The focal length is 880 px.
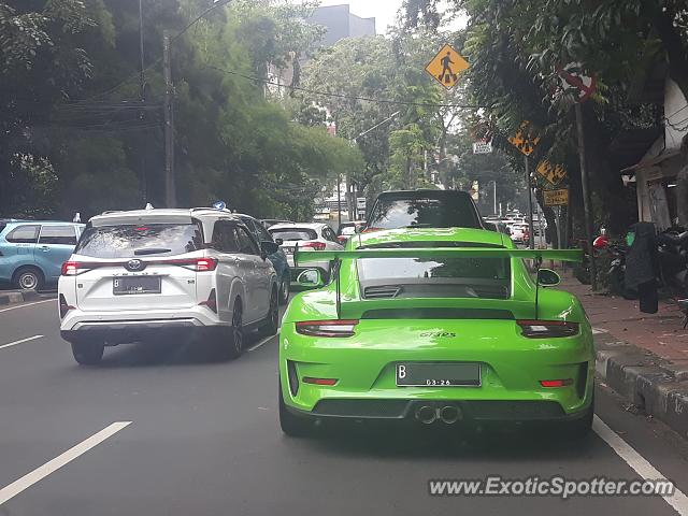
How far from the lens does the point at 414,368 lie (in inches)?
215

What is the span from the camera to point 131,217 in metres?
9.73

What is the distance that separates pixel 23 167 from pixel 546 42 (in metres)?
23.6

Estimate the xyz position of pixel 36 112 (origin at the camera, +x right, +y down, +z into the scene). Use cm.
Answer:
(-947, -448, 2720)

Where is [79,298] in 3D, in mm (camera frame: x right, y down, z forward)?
(-2854, 434, 9531)

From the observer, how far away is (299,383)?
5.76 meters

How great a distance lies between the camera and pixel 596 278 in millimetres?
15734

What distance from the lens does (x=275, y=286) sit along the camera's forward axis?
42.3ft

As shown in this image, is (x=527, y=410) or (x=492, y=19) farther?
(x=492, y=19)

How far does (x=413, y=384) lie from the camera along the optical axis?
5.46m

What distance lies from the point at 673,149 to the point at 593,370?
11759 mm

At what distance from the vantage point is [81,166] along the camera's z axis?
28391mm

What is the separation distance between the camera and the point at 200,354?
35.1 feet

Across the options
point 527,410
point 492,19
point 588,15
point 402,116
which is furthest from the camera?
point 402,116

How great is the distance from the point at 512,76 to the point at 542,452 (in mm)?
11806

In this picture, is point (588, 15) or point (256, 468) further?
point (588, 15)

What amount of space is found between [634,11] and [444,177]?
50609mm

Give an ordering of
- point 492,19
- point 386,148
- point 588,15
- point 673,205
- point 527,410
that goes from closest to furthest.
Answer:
point 527,410
point 588,15
point 492,19
point 673,205
point 386,148

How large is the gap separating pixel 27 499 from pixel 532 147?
15.1 m

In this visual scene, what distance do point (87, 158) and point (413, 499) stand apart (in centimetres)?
2555

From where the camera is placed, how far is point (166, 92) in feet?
85.7

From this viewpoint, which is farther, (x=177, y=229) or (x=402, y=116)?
(x=402, y=116)

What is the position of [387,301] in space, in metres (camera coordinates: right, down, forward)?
(0.28, 0.28, 5.70)
